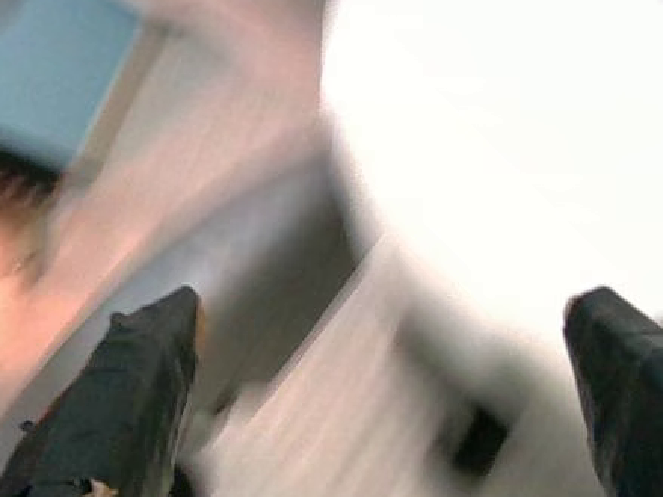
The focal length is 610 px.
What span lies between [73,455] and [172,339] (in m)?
0.02

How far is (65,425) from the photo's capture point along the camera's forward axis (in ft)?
0.23

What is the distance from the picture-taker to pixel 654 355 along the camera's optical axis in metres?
0.08

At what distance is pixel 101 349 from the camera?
0.08m

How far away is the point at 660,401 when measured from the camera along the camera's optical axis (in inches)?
2.96

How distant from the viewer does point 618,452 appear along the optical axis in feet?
0.28

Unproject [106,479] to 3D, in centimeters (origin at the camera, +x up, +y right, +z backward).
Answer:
(-2.4, -2.4, -6.4)

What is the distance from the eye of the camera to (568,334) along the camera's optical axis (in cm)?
10.8

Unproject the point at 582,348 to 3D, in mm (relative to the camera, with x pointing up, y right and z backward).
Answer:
(-16, 41, -100)

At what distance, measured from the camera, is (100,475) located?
0.06 m

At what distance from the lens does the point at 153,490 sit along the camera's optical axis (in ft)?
0.25

